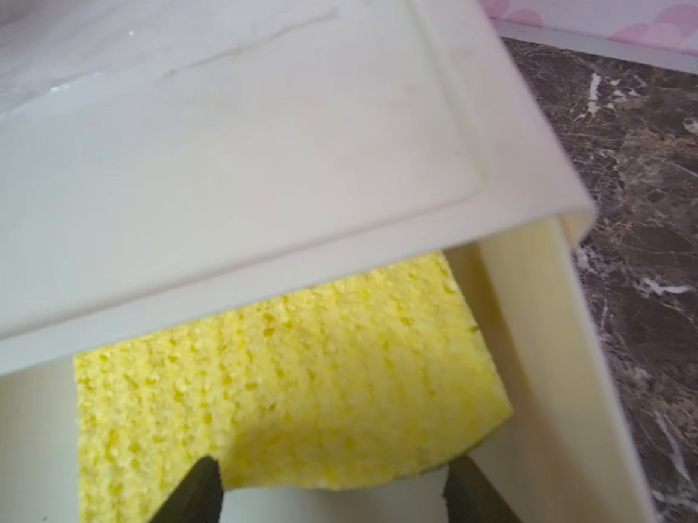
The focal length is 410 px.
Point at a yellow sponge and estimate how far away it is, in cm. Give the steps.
Location: (336, 385)
Edge pixels: (79, 464), (483, 343)
Size in the image = sqrt((483 - 79)^2 + (464 - 343)^2) = 422 px
True size ≈ 11.0 cm
Distance = focal length * true size / size in the image = 410 * 11.0 / 422 = 10.7 cm
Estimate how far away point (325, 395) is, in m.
0.101
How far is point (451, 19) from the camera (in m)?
0.089
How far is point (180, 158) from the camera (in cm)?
9.1
